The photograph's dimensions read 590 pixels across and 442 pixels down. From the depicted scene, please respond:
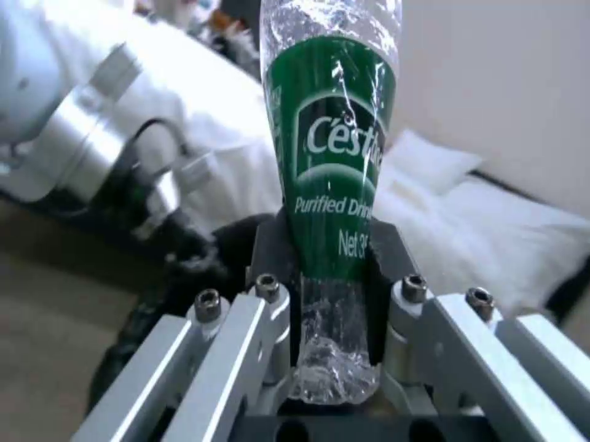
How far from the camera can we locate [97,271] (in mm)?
919

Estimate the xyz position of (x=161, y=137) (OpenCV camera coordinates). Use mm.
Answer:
(-293, -139, 656)

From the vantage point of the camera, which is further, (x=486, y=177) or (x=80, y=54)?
(x=486, y=177)

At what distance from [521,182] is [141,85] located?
5.936ft

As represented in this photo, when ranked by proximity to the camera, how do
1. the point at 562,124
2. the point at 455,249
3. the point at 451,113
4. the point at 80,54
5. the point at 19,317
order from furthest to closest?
1. the point at 451,113
2. the point at 562,124
3. the point at 455,249
4. the point at 19,317
5. the point at 80,54

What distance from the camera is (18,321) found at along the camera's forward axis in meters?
0.715

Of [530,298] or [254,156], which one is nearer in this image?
[254,156]

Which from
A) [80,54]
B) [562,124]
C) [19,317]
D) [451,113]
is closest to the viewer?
[80,54]

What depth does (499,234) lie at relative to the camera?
1289 mm

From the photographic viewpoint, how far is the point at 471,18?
196.3 cm

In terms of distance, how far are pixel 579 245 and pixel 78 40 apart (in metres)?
1.740

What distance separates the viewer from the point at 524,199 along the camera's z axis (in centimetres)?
145.5

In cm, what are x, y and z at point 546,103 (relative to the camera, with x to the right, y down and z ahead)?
(132.4, -46.9, 156.6)

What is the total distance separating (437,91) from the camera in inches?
89.38

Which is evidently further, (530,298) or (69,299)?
(530,298)

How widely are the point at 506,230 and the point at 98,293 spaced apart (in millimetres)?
1556

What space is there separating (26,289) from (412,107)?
2.550m

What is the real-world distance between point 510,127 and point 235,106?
171.5cm

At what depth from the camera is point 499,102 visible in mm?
1808

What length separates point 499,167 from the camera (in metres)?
1.717

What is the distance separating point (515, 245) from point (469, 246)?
398mm

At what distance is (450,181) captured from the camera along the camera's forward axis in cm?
175.5

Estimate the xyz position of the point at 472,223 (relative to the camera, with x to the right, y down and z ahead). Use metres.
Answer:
(0.818, 0.006, 1.371)
